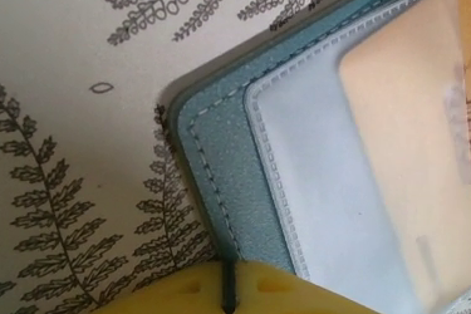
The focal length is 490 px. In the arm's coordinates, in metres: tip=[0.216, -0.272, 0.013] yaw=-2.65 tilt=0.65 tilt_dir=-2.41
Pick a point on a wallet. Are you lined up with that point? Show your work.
Wallet: pixel (322, 182)
Where the gripper would land if lowered vertically: (223, 279)
Offset right in the image ≈ 0.020 m
Offset up in the image ≈ 0.016 m
Image right, in the arm's axes = (cos(yaw), sin(yaw)) = (cos(-2.65), sin(-2.65)) = (-0.882, -0.472)
Image up, in the arm's axes = (-sin(yaw), cos(yaw)) = (0.472, -0.882)
Move = offset right × image right + offset up × image up = 0.020 × (-0.882, -0.472) + 0.016 × (0.472, -0.882) = (-0.010, -0.024) m
New position = tip + move = (0.216, -0.272) + (-0.010, -0.024) = (0.206, -0.296) m
Length of the move = √((-0.010)² + (-0.024)²) = 0.026 m
Lined up (within 0.02 m)? 0.026 ≥ 0.02, so no
